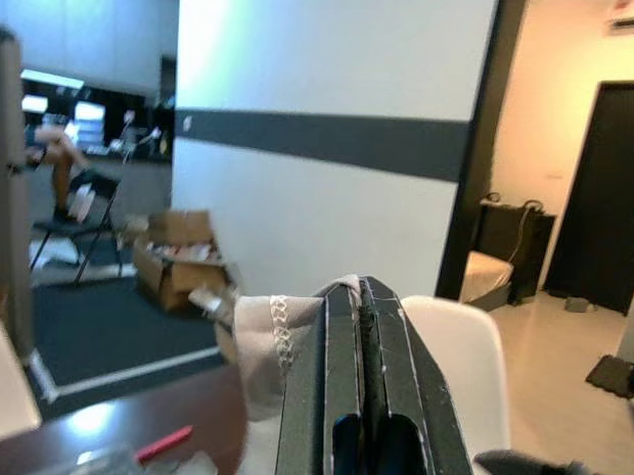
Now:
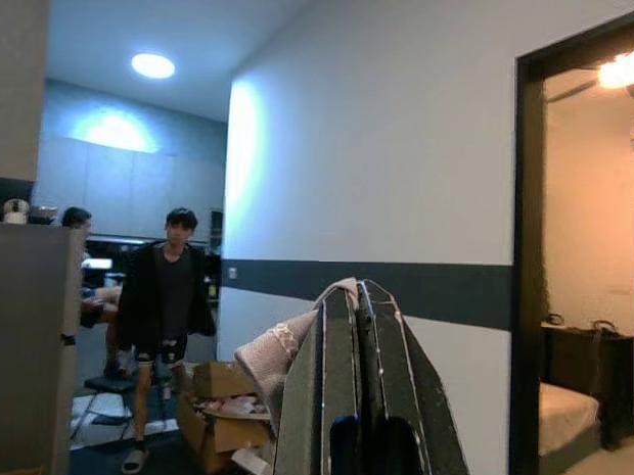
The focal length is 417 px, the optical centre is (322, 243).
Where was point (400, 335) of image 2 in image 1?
on the gripper
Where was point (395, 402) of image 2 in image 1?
on the gripper
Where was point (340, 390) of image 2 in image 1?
on the gripper
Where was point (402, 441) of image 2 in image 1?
on the gripper
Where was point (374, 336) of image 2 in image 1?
on the gripper
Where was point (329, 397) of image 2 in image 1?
on the gripper
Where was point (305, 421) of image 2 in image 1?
on the gripper
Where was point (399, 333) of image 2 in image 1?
on the gripper
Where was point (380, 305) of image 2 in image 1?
on the gripper
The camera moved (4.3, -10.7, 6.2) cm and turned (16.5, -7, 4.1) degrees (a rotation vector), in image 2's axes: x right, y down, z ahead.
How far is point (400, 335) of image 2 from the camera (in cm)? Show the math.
Match in image 1: it moves with the camera, so can't triangulate
Estimated depth: about 8.3 cm
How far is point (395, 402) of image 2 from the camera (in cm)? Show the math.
Match in image 1: it moves with the camera, so can't triangulate
Estimated depth: about 7.1 cm
